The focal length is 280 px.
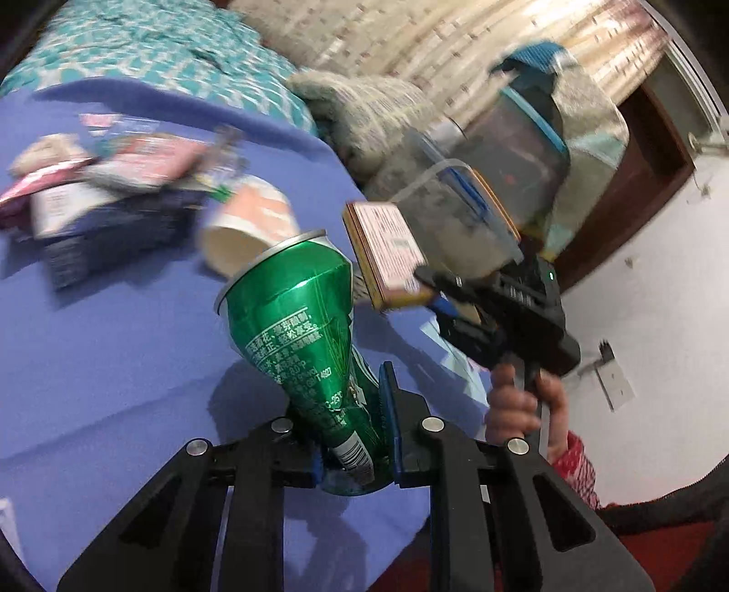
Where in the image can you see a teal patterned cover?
(151, 50)

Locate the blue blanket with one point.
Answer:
(114, 355)

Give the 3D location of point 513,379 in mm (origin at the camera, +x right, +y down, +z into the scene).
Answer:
(134, 63, 210)

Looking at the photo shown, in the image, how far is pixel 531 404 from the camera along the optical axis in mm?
189

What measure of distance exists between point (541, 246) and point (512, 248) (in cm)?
11.6

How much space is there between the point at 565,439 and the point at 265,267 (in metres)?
0.267

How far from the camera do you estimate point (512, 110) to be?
525mm

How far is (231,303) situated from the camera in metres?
0.075

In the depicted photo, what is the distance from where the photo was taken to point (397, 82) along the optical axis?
81.2cm

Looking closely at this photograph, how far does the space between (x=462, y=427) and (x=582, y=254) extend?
4.535ft

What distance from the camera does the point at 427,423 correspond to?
0.074 metres

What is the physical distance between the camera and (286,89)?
2.106 ft

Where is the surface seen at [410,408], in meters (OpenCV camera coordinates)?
(0.017, 0.033, 0.085)

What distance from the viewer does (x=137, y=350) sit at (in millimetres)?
121

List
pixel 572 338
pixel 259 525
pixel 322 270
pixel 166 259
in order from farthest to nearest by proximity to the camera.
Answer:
1. pixel 572 338
2. pixel 166 259
3. pixel 322 270
4. pixel 259 525

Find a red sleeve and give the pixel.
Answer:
(574, 465)

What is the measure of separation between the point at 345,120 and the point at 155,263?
26.55 inches

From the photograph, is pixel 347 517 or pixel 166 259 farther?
pixel 166 259

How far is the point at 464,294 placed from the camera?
21.7 cm

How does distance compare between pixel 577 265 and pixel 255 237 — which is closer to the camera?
pixel 255 237
